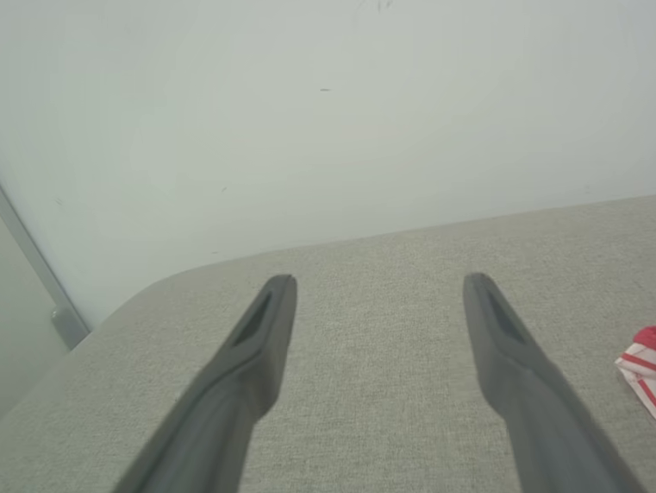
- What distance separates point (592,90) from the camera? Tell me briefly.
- The depth of point (592,90) is 21.7 inches.
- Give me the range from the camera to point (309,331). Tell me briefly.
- Seen from the camera, point (309,331) lies at a depth of 14.1 inches.
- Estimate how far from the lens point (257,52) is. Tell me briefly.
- Measured from the camera, point (257,52) is 25.1 inches away.
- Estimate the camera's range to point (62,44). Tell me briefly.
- Point (62,44) lies at roughly 27.3 inches from the camera.
